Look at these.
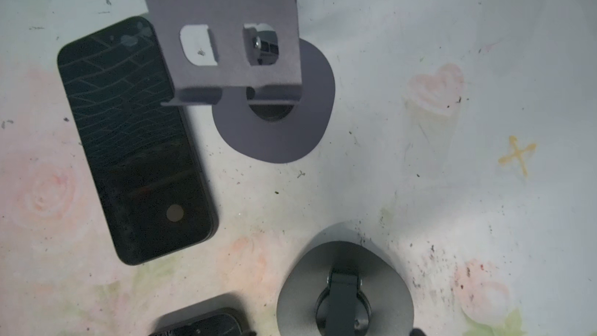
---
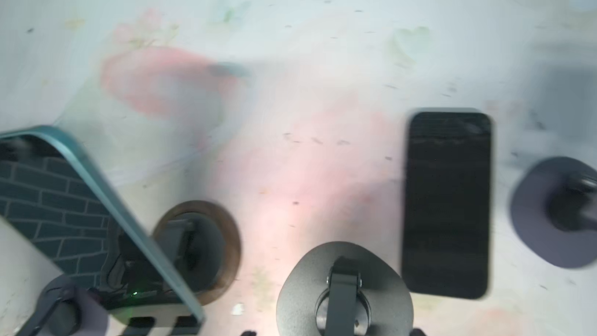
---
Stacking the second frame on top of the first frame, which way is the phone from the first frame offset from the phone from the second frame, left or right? left
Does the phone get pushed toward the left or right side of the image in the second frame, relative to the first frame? right
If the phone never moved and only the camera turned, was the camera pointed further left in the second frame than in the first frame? yes
